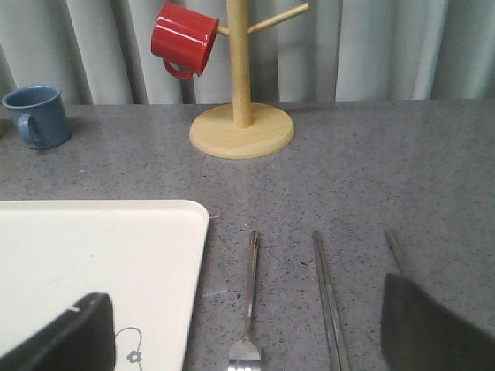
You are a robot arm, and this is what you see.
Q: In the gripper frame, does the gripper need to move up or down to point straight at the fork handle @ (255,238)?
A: down
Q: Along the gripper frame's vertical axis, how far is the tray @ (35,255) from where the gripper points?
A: down: 13.0 centimetres
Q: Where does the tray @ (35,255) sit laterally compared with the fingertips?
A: left: 20.8 centimetres
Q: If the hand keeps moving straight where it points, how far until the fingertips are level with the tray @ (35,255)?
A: 28.6 centimetres
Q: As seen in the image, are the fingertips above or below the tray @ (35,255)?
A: below
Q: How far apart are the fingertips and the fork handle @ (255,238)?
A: 32.2 centimetres
